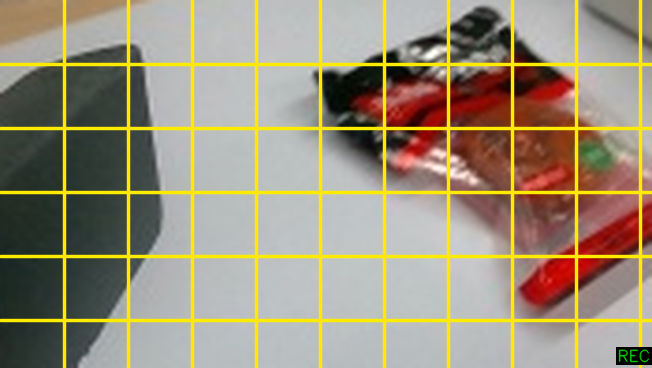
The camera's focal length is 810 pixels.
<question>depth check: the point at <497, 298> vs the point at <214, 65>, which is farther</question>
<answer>The point at <214, 65></answer>
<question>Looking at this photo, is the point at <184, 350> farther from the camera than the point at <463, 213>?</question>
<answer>No</answer>
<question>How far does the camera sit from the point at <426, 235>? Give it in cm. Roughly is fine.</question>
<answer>32 cm</answer>
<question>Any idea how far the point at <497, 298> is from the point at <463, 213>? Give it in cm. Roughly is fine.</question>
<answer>4 cm</answer>
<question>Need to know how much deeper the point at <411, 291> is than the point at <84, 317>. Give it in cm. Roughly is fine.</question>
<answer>21 cm</answer>
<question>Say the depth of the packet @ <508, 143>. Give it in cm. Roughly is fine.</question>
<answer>33 cm</answer>
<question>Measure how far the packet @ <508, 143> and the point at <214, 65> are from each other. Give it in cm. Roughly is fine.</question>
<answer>16 cm</answer>
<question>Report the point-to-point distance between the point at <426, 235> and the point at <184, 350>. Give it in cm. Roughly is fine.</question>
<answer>10 cm</answer>
